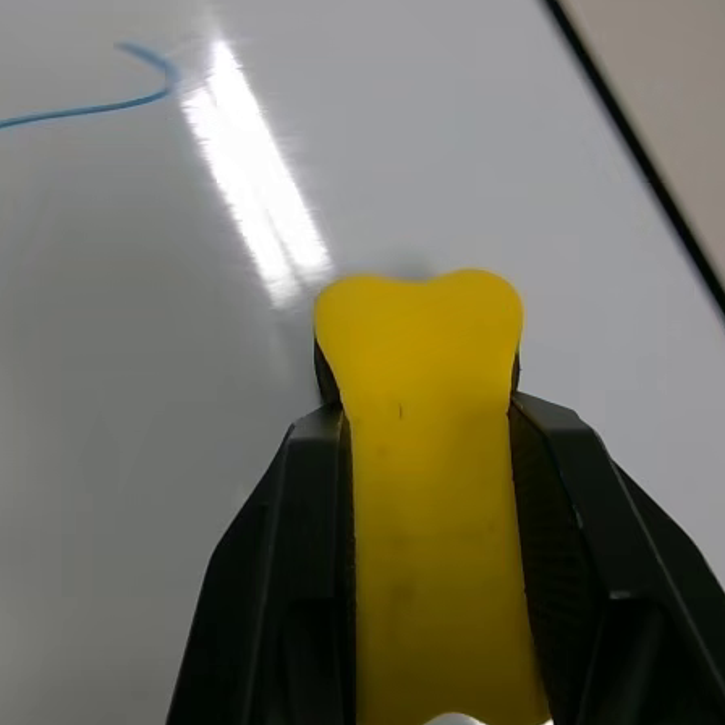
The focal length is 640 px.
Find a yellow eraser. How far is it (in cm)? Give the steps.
Position in the image: (428, 508)
Endpoints: (416, 280), (444, 713)
Span in the image = sqrt((444 - 416)**2 + (713 - 280)**2) = 434 px
Physical span ~ 5.9 cm
Distance = focal length * physical span / span in the image = 640 * 5.9 / 434 = 8.7 cm
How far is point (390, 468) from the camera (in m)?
0.087
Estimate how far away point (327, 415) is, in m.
0.089
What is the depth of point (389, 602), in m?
0.080
